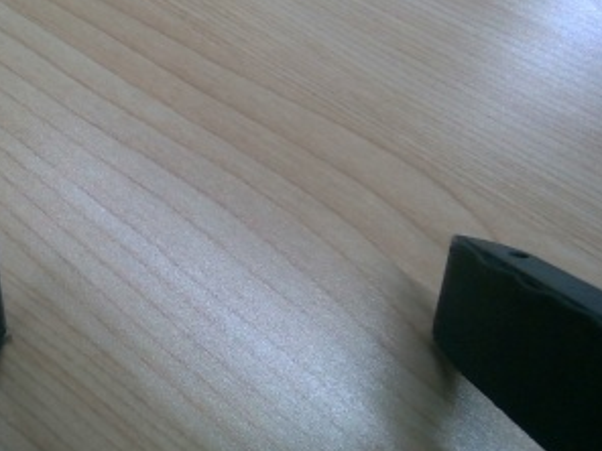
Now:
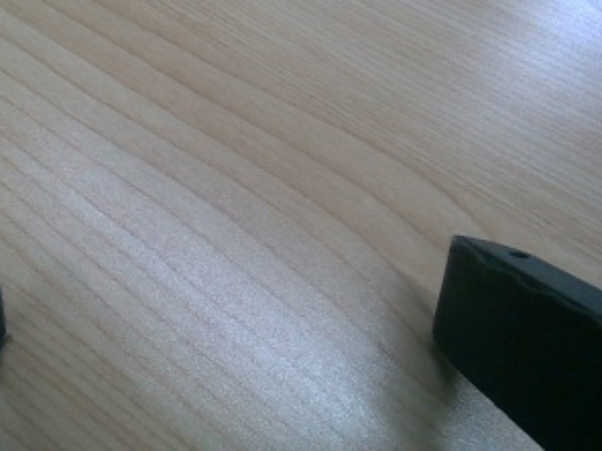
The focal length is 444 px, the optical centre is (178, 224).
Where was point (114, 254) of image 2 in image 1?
[116, 249]
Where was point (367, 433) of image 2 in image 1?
[366, 428]
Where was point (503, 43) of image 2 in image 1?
[505, 42]
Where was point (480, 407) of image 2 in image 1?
[480, 403]
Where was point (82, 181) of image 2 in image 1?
[84, 177]
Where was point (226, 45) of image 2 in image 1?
[229, 43]
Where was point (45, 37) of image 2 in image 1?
[49, 34]
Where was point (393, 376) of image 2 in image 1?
[393, 372]
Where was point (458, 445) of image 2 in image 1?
[457, 440]
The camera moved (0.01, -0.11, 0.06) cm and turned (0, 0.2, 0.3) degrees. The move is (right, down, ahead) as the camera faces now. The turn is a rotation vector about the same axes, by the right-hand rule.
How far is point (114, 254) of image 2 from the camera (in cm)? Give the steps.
Same point in image 1: (116, 249)
Lens distortion: small
With the camera's turn undone = (116, 249) rotated by (0, -0.2, -0.3) degrees = (115, 249)
Parallax in y = 249 - 254 = -5 px, too small to triangulate
Depth ~ 10.5 cm
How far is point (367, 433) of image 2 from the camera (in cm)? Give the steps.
Same point in image 1: (366, 428)
Lens distortion: small
With the camera's turn undone = (366, 428) rotated by (0, -0.2, -0.3) degrees = (365, 427)
Parallax in y = 427 - 433 = -6 px, too small to triangulate
Depth ~ 8.8 cm
